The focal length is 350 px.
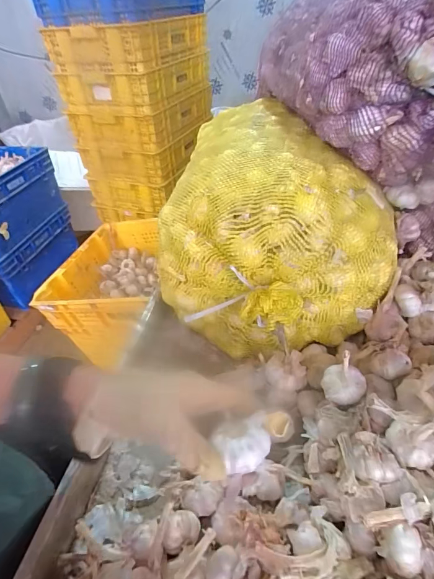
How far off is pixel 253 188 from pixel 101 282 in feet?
2.456

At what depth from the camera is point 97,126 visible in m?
1.364

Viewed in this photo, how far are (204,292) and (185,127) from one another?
4.083 feet

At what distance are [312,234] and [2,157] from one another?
1925 mm

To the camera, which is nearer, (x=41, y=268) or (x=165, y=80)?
(x=165, y=80)

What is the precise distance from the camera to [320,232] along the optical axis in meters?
0.426

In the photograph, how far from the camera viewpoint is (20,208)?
161.4 cm

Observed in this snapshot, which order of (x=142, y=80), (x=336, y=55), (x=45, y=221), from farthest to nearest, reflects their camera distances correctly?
(x=45, y=221) > (x=142, y=80) > (x=336, y=55)

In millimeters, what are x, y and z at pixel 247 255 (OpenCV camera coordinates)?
(37, -42, 421)

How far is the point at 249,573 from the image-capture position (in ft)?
1.026

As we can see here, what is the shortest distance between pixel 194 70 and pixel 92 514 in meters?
1.679

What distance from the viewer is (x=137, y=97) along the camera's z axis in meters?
1.232

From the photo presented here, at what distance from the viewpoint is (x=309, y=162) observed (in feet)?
1.468

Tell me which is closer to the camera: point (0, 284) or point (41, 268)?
point (0, 284)

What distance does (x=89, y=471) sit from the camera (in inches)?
15.35

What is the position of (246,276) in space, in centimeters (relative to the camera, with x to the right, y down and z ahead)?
(3.8, -1.6, 44.7)

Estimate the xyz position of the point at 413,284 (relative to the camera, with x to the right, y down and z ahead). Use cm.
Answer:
(27.4, -0.6, 48.3)

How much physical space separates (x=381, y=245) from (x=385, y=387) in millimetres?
179

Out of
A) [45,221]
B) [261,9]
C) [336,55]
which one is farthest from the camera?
[261,9]

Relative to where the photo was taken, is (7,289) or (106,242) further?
(7,289)

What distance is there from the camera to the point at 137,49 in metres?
1.194

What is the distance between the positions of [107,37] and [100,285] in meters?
0.885

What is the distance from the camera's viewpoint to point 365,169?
18.80 inches
